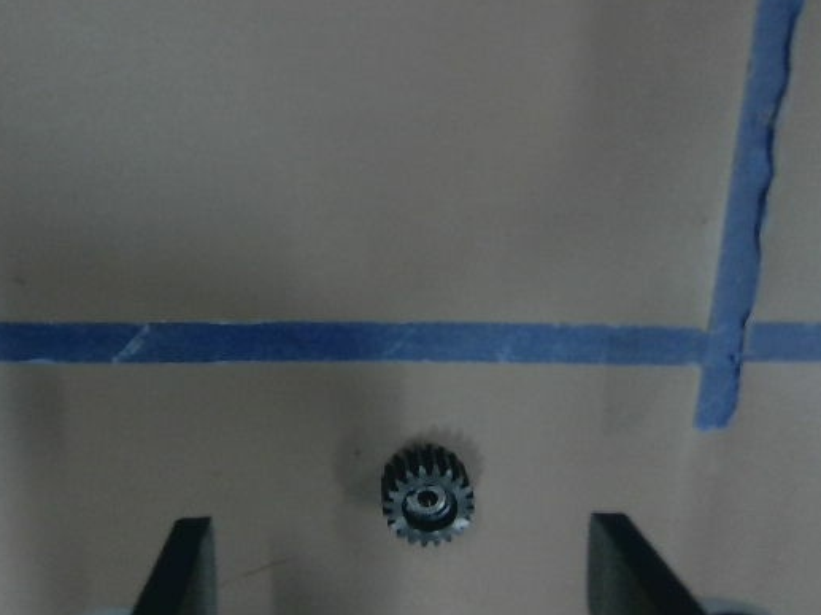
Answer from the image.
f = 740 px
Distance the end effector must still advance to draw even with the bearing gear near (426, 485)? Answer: Approx. 1.4 cm.
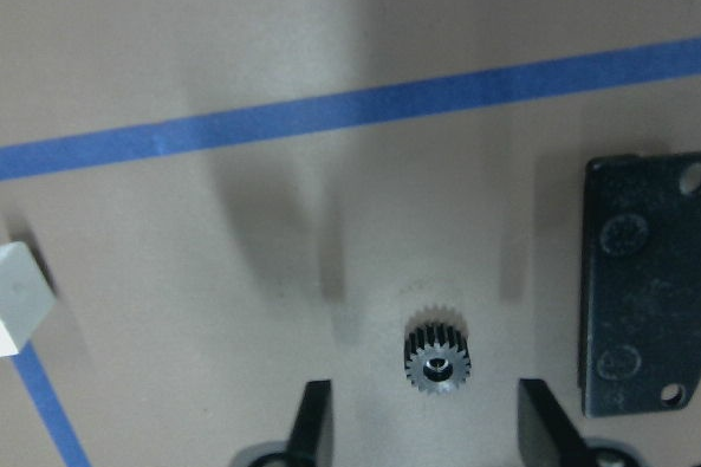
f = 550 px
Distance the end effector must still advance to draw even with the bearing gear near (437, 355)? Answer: Approx. 1.8 cm.
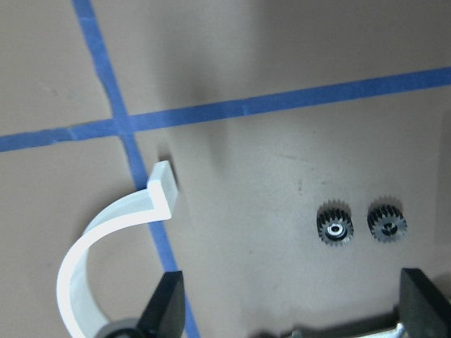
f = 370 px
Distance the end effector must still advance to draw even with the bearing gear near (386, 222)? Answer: Approx. 6.5 cm.
